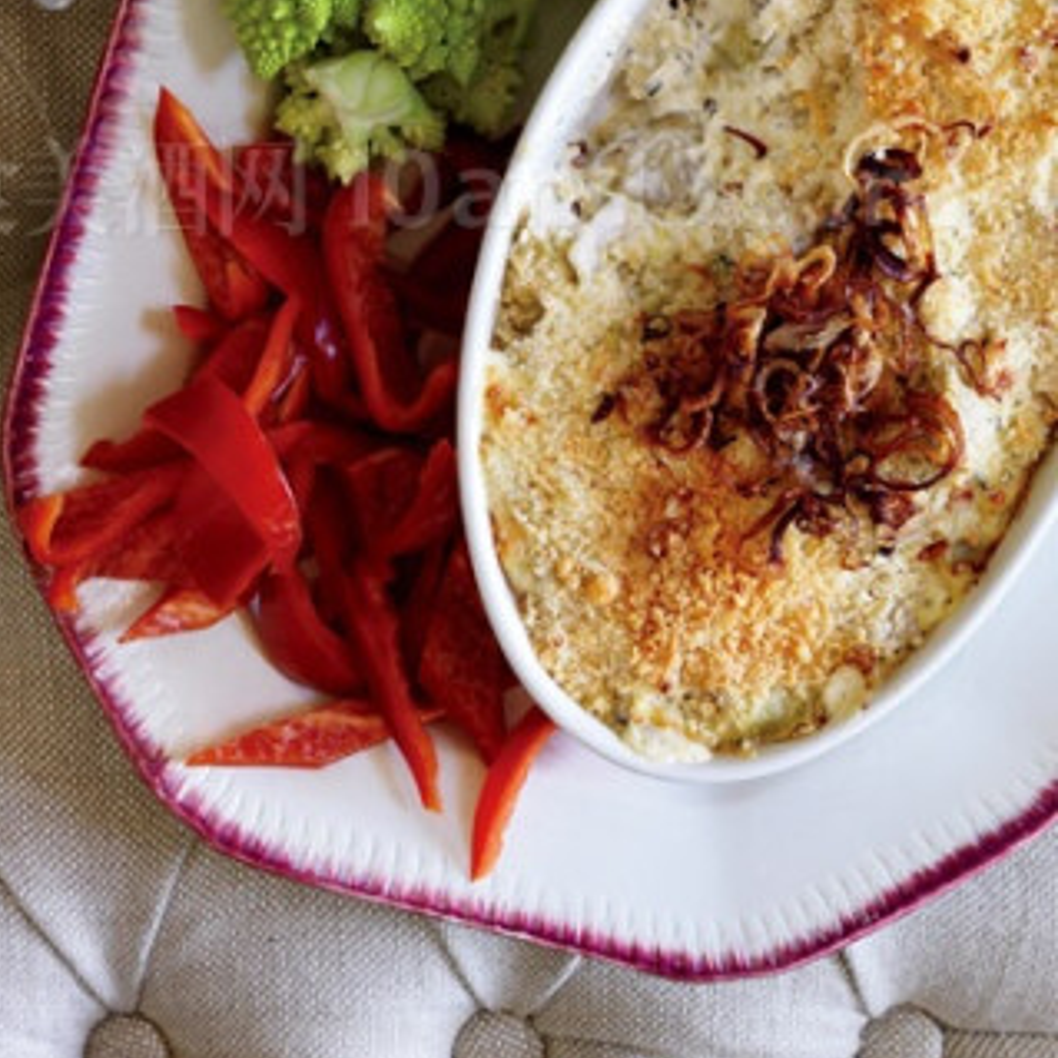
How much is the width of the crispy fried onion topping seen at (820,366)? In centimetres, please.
It measures about 6.9 centimetres.
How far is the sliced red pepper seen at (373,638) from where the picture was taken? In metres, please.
0.624 metres.
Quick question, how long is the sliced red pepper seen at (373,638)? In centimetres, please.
Approximately 8.1 centimetres.
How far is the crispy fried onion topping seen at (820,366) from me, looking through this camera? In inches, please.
Close to 22.8 inches.
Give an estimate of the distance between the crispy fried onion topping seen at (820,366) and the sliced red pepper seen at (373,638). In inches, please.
It comes to 4.9 inches.
